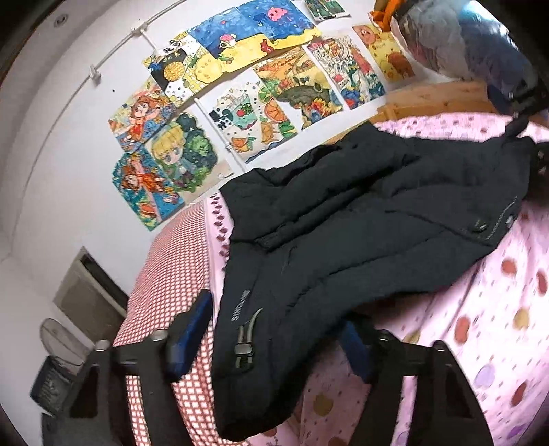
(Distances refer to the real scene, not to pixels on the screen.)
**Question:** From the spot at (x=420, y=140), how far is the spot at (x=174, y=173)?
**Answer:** Roughly 34.7 in.

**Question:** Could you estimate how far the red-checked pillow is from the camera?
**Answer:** Roughly 14.1 in.

